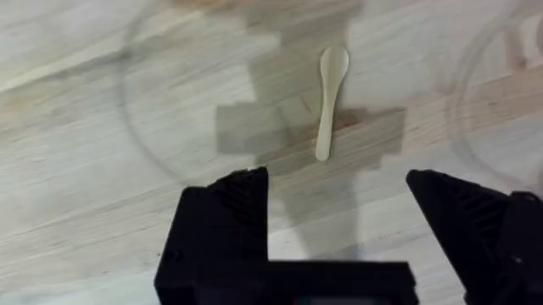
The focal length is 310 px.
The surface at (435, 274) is 0 mm above the tabletop.
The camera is 297 mm above the tabletop.
